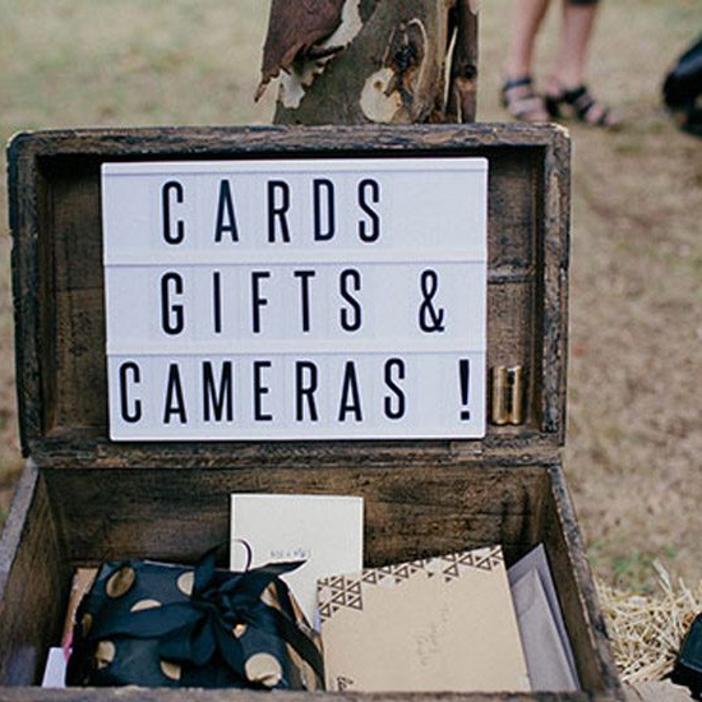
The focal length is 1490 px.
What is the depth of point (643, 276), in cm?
237.3
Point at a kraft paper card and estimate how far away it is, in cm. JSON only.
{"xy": [424, 626], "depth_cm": 113.3}
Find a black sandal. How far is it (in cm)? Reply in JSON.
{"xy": [580, 107], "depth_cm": 303.3}
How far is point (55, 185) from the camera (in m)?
1.160
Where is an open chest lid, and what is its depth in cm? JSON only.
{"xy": [291, 296], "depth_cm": 114.9}
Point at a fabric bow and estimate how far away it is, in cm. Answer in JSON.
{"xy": [221, 617], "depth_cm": 106.7}
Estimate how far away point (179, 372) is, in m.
1.156
